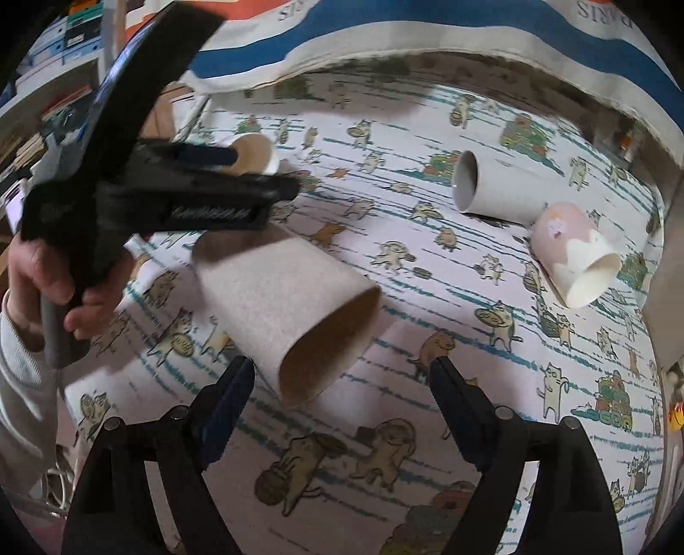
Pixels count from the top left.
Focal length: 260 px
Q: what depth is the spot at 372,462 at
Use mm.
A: 122 mm
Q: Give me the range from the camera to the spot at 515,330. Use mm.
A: 179 mm
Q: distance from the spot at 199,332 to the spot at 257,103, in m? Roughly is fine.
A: 0.46 m
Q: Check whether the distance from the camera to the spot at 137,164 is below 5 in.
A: Yes
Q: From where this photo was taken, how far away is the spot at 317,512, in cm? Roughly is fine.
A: 10 cm
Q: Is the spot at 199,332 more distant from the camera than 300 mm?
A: No
